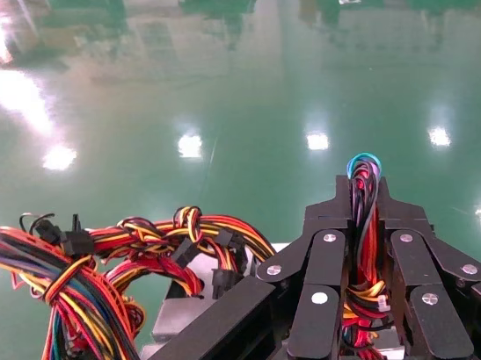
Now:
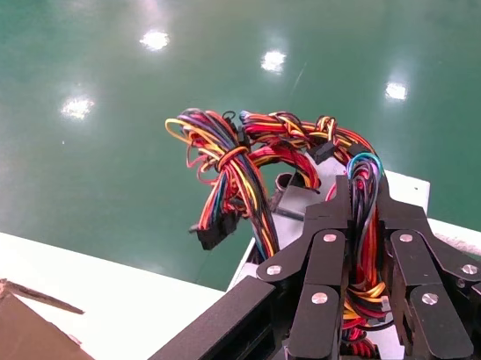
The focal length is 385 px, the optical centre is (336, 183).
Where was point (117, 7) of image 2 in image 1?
[2, 138]
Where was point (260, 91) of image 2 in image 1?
[178, 181]
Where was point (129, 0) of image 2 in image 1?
[17, 127]
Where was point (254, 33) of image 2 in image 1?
[159, 126]
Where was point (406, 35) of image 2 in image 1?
[309, 89]
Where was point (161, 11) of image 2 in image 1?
[54, 130]
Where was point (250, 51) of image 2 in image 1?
[160, 144]
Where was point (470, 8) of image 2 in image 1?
[360, 50]
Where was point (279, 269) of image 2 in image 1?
on the gripper
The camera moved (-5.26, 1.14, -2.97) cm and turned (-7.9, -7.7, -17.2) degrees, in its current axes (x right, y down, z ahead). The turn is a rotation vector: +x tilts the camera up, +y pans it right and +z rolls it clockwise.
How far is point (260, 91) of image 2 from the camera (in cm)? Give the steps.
Match in image 1: (178, 181)
Lens distortion: small
Corrected for the turn = (178, 181) rotated by (7.9, 7.7, 17.2) degrees = (248, 91)
Disparity in x = 248 - 260 = -12 px
Pixels from centre = 248 - 336 = -88 px
Depth = (focal length * move right - pixels from centre * move ahead) / disparity = (385 * (-5.26) - (-88) * (-2.97)) / (-12) = (-2025.1 - 261.36) / (-12) = -2286.46 / (-12) = 190.5 cm
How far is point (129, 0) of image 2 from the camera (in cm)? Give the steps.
Match in image 1: (17, 127)
Lens distortion: small
Corrected for the turn = (17, 127) rotated by (7.9, 7.7, 17.2) degrees = (120, -1)
Disparity in x = 120 - 129 = -9 px, too small to triangulate
Estimated depth: about 226.2 cm
